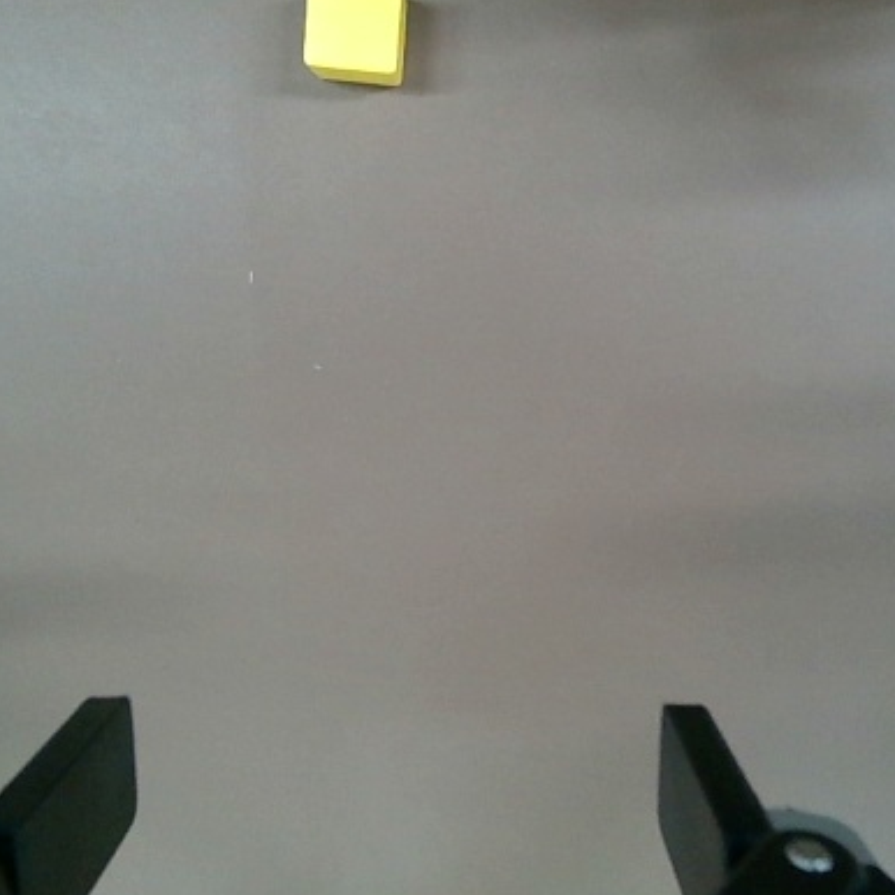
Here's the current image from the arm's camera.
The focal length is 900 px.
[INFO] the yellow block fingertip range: 410 mm
